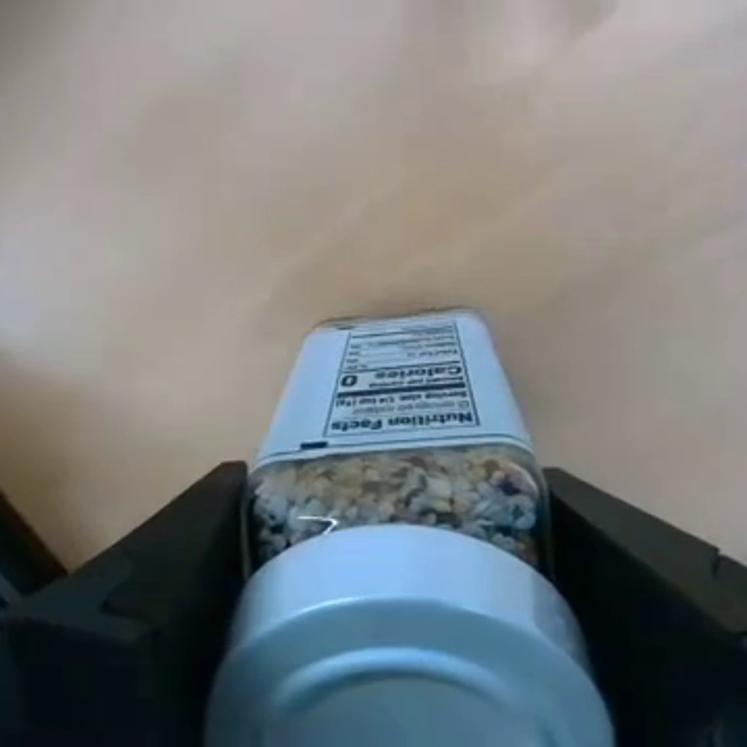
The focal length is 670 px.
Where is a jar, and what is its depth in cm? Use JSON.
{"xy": [397, 447], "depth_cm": 8.8}
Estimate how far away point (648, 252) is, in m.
0.162
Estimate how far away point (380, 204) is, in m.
0.168
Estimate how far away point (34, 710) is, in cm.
4.3
